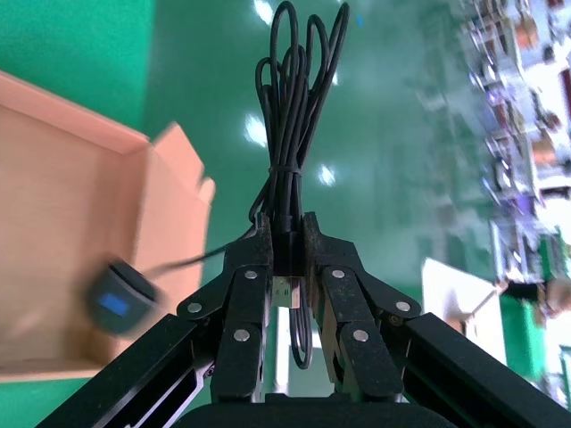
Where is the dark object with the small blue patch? Over the open cardboard box
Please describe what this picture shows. A black robotic gripper holds a bundled black cable above a shiny green surface, with an open cardboard box on the left and a blurred, cluttered background on the right.
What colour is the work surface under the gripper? Green
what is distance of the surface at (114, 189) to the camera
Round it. 42 centimetres
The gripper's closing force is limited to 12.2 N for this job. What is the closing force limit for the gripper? The closing force limit is 12.2 N.
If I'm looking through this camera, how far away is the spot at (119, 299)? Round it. 38 centimetres
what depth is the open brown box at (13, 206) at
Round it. 34 centimetres
